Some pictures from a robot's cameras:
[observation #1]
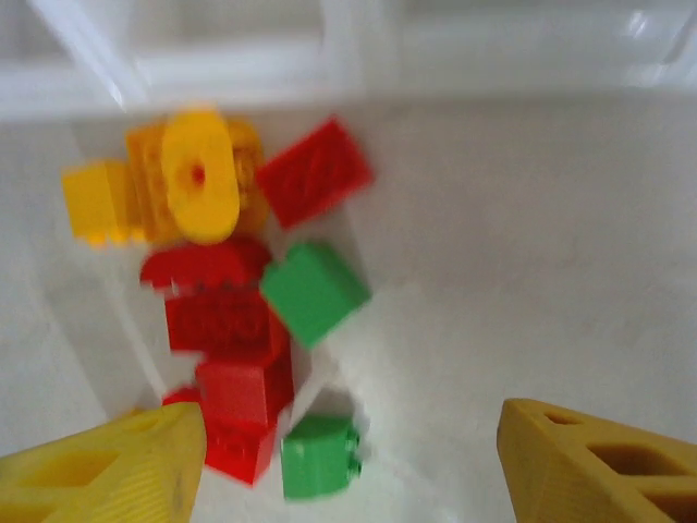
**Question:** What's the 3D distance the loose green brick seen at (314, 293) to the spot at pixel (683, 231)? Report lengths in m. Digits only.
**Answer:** 0.156

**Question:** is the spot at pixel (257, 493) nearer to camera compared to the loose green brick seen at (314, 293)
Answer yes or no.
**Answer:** no

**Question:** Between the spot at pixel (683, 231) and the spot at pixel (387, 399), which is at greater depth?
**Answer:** spot at pixel (387, 399)

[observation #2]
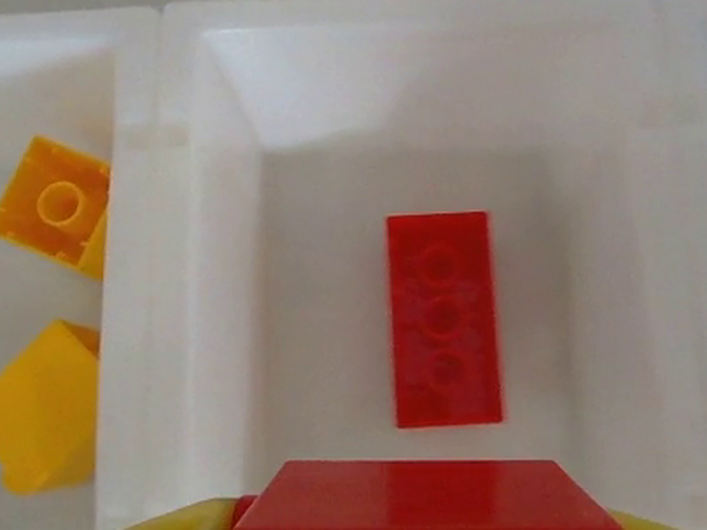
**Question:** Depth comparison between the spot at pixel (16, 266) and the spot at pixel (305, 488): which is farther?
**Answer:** spot at pixel (16, 266)

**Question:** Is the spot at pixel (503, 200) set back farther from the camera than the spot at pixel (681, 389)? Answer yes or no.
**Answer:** yes

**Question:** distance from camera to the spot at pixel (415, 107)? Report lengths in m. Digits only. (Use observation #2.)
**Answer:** 0.215

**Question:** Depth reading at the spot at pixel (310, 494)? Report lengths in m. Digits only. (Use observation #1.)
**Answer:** 0.210

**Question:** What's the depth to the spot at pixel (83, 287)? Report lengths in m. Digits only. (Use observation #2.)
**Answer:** 0.240

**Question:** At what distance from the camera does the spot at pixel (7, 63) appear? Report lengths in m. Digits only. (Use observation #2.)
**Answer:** 0.185

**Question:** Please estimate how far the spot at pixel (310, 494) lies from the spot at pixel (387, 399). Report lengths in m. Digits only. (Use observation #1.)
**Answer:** 0.059

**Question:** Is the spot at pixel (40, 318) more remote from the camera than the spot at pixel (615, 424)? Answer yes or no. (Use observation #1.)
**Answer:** yes

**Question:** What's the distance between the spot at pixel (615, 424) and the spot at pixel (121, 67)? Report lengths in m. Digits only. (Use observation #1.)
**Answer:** 0.220

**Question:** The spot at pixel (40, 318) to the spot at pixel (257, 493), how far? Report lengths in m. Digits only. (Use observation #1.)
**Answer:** 0.189

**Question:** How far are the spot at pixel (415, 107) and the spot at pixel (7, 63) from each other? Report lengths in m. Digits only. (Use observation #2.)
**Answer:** 0.113

